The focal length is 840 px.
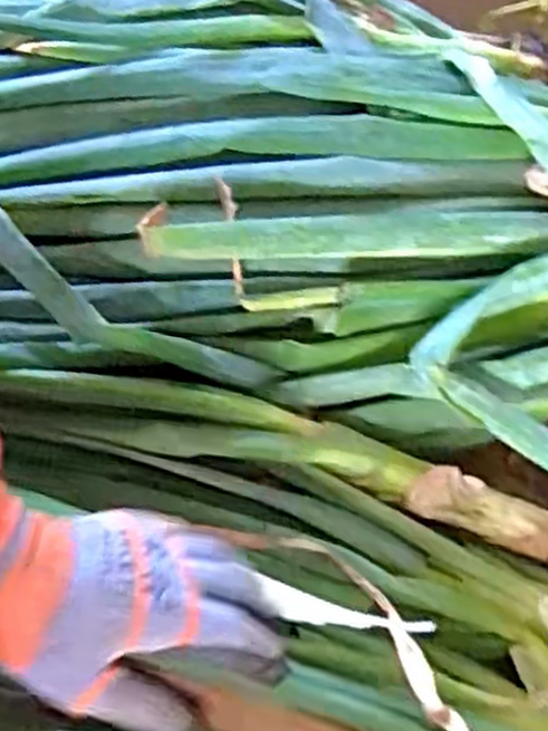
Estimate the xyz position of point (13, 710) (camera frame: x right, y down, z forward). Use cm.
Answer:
(-14.6, 18.4, 50.4)

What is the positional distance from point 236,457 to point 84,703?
178mm

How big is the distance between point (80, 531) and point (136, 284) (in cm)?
16.5

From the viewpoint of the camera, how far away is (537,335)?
1.935ft

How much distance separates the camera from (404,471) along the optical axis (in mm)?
572

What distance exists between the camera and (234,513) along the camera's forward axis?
55.7 centimetres

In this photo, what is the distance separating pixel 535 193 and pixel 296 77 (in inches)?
7.16

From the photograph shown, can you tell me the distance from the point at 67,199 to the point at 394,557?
0.302 metres

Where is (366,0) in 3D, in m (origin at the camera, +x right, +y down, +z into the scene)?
(0.075, -0.290, 0.636)

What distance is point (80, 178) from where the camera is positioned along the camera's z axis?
51.7cm

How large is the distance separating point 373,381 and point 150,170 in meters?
0.196

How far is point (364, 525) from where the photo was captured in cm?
57.1

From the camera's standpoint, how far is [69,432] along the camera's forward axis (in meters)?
0.534

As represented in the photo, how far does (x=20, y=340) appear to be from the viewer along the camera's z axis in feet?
1.667

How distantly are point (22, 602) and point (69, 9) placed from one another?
0.403m

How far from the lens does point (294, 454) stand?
0.552 metres

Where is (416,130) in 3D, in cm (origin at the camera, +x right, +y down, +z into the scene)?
(9.7, -16.1, 56.4)

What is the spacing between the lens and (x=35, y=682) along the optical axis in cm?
39.8
